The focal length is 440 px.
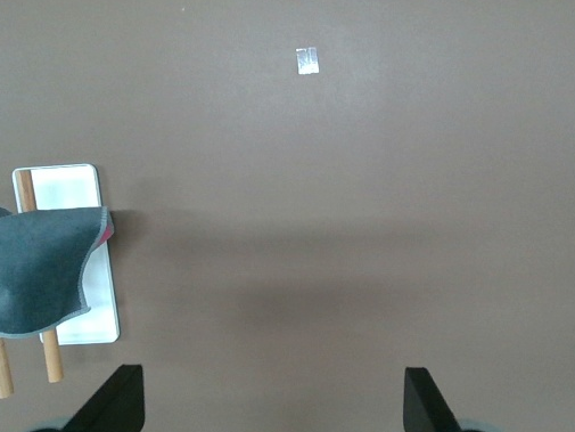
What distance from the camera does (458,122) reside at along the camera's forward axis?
1.748 ft

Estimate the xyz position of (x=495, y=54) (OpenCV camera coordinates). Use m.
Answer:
(0.251, -0.195, 0.515)

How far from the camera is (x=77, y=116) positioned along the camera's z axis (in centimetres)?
56.1

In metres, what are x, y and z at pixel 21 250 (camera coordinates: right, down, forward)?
(-0.268, 0.034, 0.451)

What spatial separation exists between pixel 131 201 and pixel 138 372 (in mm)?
459

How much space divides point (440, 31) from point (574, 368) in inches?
18.92

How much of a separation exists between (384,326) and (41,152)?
50.1 cm

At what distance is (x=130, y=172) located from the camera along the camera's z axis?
570 mm

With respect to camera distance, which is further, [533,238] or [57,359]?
[533,238]

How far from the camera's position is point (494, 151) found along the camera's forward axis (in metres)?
0.537

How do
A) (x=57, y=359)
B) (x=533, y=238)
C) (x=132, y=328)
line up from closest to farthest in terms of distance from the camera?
(x=57, y=359) → (x=533, y=238) → (x=132, y=328)

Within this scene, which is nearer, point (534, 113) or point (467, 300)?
point (534, 113)

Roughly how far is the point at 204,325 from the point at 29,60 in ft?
1.319

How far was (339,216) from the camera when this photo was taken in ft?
1.851

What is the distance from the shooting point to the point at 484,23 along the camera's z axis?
0.509 metres

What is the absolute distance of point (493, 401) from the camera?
1.965 feet

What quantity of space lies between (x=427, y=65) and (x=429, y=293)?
28.9 cm

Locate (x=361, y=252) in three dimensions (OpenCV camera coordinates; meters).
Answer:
(0.096, 0.047, 0.571)

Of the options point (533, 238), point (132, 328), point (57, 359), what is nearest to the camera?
point (57, 359)

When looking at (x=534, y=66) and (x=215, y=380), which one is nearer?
(x=534, y=66)

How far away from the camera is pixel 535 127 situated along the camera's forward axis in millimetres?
528

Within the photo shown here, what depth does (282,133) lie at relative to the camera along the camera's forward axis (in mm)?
549

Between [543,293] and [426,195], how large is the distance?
0.206 meters
